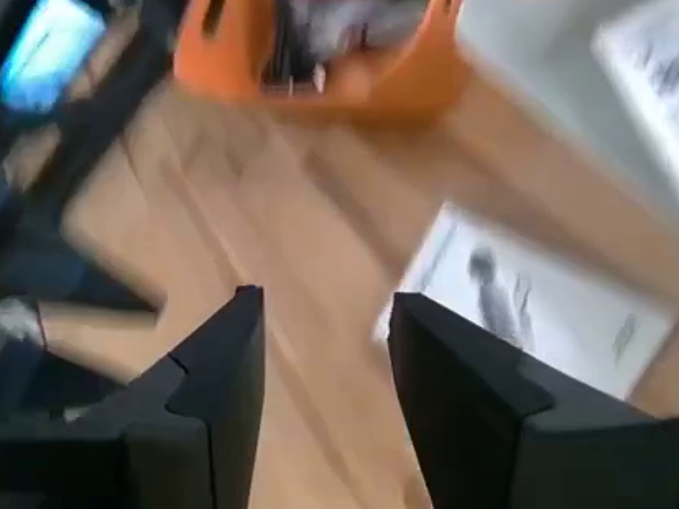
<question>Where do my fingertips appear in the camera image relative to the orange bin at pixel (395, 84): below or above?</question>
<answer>below</answer>
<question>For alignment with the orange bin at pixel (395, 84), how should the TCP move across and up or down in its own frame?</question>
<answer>right by 4.9 centimetres and up by 2.1 centimetres</answer>
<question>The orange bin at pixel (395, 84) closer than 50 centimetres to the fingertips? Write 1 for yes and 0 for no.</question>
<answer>1</answer>
